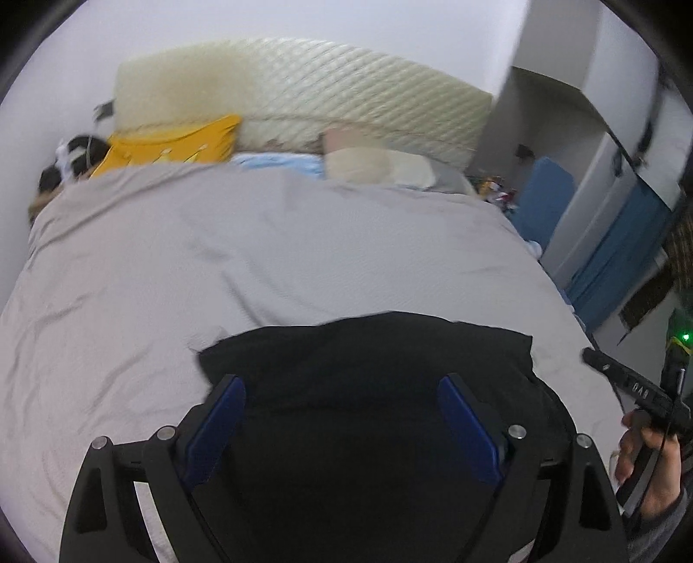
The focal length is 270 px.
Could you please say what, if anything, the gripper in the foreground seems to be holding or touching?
It seems to be at a piece of black fabric on the bed, though a firm grip can't be confirmed.
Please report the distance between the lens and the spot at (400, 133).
99.0 cm.
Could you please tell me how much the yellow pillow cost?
Can't tell from the photo.
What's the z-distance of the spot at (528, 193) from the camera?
83.9 cm.
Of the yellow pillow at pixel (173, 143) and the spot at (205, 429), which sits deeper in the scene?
The yellow pillow at pixel (173, 143).
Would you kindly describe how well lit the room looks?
Fairly bright and evenly lit.
